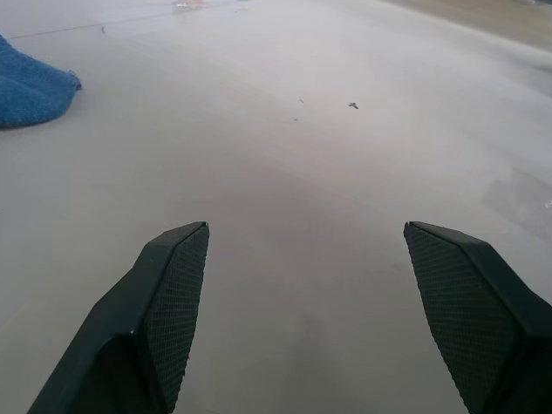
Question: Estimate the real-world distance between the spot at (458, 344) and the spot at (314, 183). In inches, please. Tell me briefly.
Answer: 4.1 inches or so.

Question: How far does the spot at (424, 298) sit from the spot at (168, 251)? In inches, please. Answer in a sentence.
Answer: I get 2.6 inches.

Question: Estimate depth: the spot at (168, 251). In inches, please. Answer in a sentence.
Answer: I'd estimate 2.9 inches.

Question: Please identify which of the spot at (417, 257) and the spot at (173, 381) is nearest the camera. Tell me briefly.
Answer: The spot at (173, 381).

